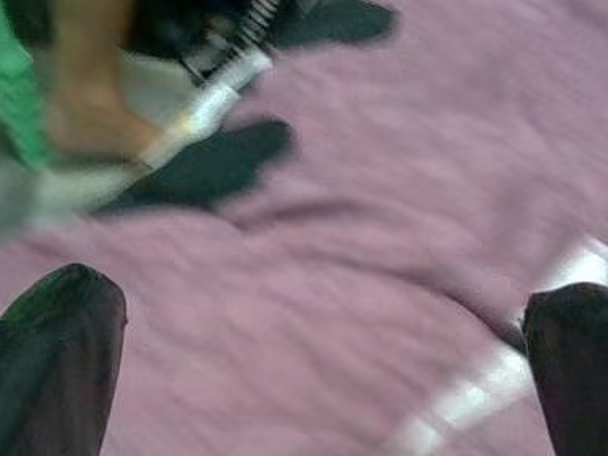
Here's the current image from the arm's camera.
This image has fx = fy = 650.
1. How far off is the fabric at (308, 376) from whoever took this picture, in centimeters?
18.3 centimeters.
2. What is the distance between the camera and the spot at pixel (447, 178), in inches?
11.0 inches.
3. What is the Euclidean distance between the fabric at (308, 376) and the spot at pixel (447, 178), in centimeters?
12.9 centimeters.
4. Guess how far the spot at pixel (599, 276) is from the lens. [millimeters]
242 millimeters.
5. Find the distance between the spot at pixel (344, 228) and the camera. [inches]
9.8 inches.
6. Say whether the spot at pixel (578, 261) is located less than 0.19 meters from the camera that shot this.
No.
